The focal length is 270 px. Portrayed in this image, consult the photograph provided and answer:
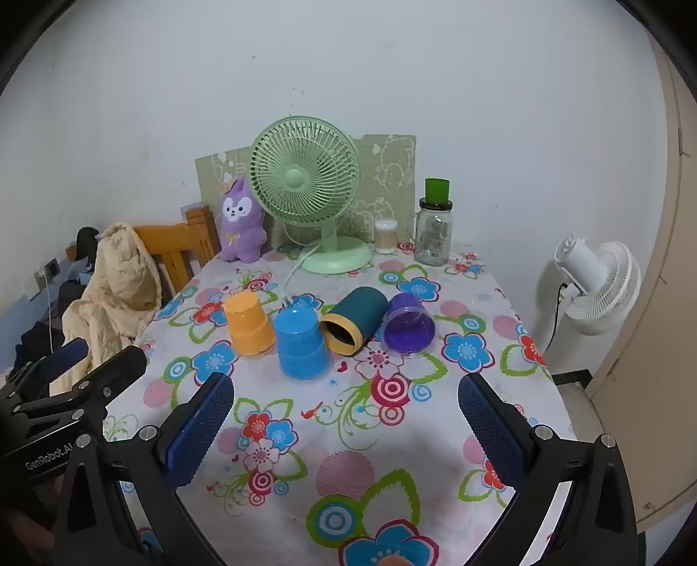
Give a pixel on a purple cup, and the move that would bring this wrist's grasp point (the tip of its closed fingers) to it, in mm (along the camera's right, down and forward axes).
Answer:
[408,321], offset (86, -3, 238)

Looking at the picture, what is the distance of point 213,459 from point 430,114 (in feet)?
2.483

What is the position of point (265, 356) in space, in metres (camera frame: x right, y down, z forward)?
(-0.117, 0.085, 0.371)

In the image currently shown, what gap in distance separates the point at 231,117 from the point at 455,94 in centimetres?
56.5

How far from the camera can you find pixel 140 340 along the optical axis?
404 mm

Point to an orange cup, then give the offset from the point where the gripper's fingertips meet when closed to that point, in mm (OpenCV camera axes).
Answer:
[249, 324], offset (-131, -2, 213)

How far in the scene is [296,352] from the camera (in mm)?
300

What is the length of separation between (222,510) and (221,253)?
0.664 meters

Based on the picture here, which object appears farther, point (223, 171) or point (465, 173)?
point (223, 171)

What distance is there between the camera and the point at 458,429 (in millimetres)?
253

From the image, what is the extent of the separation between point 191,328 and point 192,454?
43.3 centimetres

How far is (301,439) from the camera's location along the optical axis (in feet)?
0.856

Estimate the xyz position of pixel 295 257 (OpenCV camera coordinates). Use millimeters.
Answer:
(-125, -101, 649)

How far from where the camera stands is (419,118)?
1.690 ft

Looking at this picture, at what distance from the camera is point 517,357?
0.329 meters

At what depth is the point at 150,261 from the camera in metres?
0.725

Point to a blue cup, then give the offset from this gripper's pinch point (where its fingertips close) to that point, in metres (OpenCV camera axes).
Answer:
(301, 343), offset (-0.051, 0.015, 0.169)

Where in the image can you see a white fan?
(596, 282)

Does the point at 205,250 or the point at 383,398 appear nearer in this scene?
the point at 383,398

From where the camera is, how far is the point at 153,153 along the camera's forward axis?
22.77 inches

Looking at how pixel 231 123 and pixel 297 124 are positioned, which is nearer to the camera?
pixel 297 124
